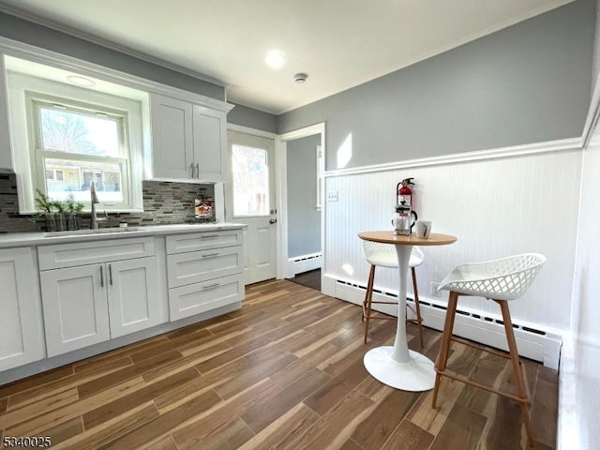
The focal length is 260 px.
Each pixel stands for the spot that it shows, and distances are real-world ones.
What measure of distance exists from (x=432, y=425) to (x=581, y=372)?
2.25 ft

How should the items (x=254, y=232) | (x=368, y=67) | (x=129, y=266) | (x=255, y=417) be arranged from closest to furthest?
(x=255, y=417) < (x=129, y=266) < (x=368, y=67) < (x=254, y=232)

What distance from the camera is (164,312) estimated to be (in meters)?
2.22

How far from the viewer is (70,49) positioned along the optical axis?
2.00 m

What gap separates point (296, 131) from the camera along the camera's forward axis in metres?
3.44

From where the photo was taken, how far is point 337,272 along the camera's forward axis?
3.12m

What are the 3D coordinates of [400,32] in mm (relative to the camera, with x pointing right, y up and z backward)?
(767, 1466, -1978)

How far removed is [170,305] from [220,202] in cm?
131

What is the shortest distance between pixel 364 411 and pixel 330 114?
2809 mm

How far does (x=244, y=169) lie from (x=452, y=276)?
2755 mm

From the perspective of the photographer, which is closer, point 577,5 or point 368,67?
point 577,5

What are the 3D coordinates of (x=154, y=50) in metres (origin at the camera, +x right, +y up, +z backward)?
(-1.26, 1.51, -2.25)

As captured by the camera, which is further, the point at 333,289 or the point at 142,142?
the point at 333,289

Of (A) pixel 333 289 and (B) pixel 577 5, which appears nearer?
(B) pixel 577 5

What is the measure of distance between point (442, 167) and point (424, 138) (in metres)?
0.32

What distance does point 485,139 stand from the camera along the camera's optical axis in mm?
1984

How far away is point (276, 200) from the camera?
3.79 metres

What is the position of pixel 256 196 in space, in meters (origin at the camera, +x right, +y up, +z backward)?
(-0.61, 0.40, -3.63)

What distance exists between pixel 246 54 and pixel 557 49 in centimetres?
226

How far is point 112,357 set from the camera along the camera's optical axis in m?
1.91

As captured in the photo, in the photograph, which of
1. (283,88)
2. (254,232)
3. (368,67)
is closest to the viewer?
(368,67)

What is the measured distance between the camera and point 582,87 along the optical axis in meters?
1.62

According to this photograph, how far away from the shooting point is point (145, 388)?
1.59 metres
